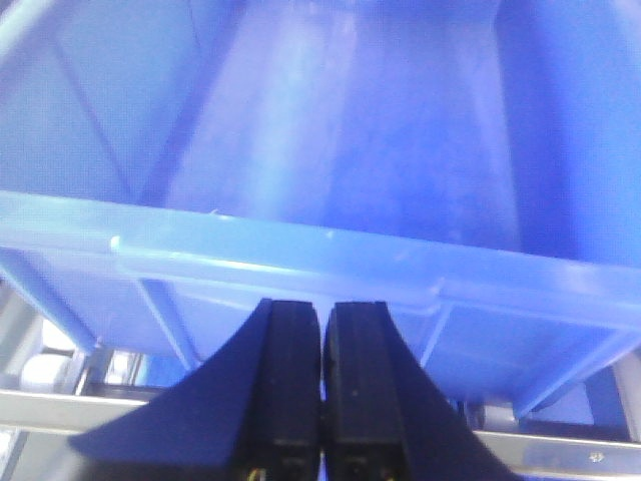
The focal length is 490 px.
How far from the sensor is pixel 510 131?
0.458m

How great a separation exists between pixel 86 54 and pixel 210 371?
29.4 centimetres

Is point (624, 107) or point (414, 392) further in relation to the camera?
point (624, 107)

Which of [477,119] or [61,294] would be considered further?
[477,119]

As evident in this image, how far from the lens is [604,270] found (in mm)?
178

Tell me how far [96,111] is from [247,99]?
0.590ft

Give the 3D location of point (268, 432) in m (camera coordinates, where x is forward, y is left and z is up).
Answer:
(0.076, 0.006, -0.033)

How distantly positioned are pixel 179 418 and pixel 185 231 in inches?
4.85

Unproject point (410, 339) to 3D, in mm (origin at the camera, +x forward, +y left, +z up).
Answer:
(239, -49, -58)

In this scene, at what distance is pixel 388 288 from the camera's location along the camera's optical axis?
0.579ft

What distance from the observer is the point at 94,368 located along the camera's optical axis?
0.327m

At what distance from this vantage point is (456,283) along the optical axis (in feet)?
0.576

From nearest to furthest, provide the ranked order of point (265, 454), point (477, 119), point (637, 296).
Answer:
point (265, 454), point (637, 296), point (477, 119)

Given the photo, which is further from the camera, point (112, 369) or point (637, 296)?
point (112, 369)

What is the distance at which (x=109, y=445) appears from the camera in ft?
0.199

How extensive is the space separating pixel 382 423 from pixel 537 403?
0.239 m

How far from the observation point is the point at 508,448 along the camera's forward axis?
297 mm

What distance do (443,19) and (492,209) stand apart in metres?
0.278

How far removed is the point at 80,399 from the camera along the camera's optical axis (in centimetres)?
30.0

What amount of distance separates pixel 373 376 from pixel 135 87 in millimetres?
353

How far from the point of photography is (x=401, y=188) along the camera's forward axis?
423mm

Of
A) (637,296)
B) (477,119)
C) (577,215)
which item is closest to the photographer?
(637,296)

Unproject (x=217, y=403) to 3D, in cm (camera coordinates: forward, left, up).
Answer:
(7.4, 1.3, -2.8)
